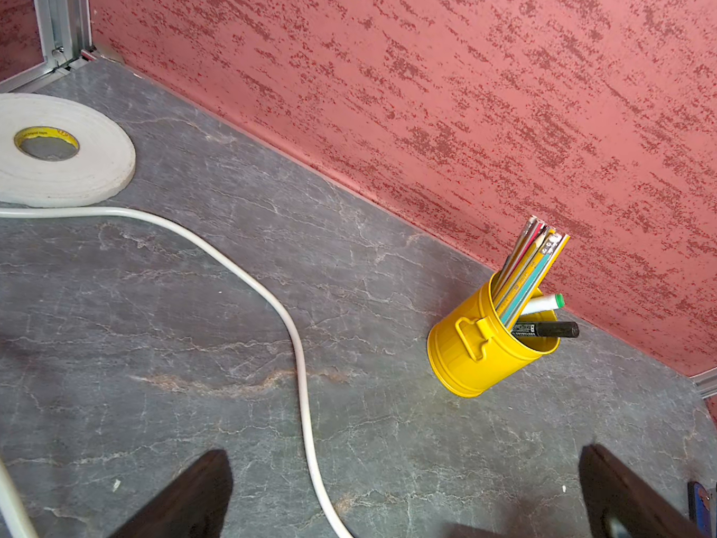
How far should I advance the hand so its fingertips are level with the yellow pencil cup (centimeters)? 21.9
Is the yellow pencil cup found on the right side of the jaws from the camera's view? yes
